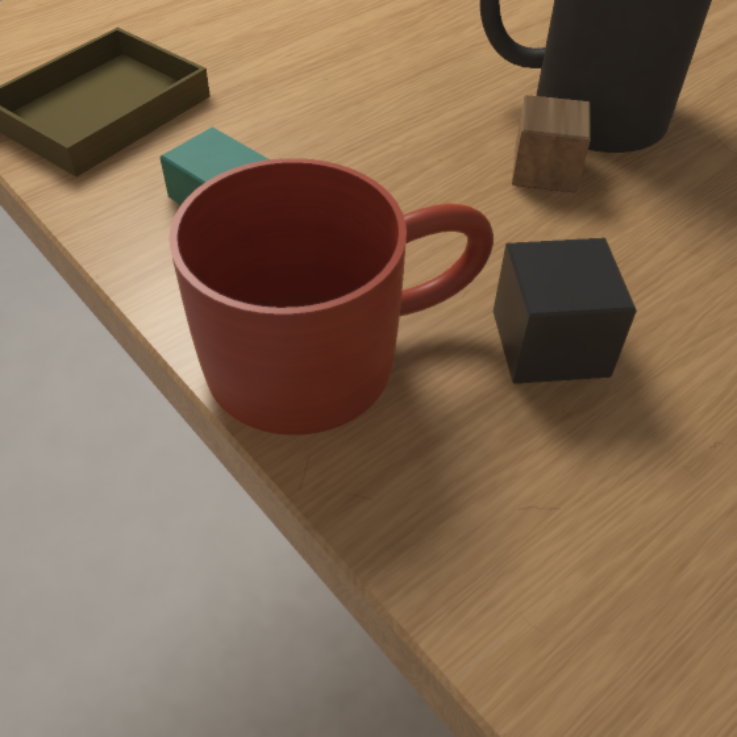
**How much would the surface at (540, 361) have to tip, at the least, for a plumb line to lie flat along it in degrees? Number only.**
0

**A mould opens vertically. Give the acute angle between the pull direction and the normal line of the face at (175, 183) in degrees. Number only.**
90

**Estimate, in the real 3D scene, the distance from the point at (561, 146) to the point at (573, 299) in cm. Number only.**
11.4

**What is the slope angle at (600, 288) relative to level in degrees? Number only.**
0

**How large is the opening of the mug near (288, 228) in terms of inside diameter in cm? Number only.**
7.3

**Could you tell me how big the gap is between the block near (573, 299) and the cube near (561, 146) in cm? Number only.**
7.6

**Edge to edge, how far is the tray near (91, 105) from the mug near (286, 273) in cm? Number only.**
12.2

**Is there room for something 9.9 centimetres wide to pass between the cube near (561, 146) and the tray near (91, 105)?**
yes

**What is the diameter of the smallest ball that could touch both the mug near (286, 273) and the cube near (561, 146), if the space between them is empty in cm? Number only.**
8.4

